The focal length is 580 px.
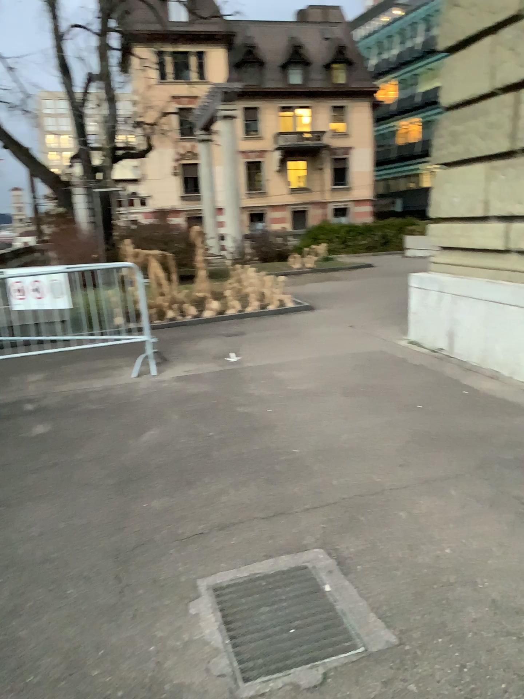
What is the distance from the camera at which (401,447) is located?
3521mm

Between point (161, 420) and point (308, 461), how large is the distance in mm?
1407

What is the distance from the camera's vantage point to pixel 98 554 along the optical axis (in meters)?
2.66

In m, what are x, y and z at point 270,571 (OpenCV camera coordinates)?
(0.04, 0.95, 2.42)

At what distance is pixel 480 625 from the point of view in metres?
2.00

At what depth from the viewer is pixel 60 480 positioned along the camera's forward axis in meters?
3.49

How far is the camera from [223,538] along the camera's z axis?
2.70m

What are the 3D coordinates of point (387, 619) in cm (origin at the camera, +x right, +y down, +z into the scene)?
(45, 99, 207)

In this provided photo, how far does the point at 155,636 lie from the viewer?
2.10m

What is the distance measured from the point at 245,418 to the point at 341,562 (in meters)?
1.97

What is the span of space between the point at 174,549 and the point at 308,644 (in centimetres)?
86

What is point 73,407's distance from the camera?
4910 mm

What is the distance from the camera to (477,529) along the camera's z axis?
101 inches

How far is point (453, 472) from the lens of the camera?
313 cm

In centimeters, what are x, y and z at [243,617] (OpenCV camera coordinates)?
(-7, 102, 216)

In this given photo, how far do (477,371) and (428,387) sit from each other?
1.91ft

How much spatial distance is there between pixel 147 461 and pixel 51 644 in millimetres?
1598

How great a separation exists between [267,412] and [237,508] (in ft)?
4.81
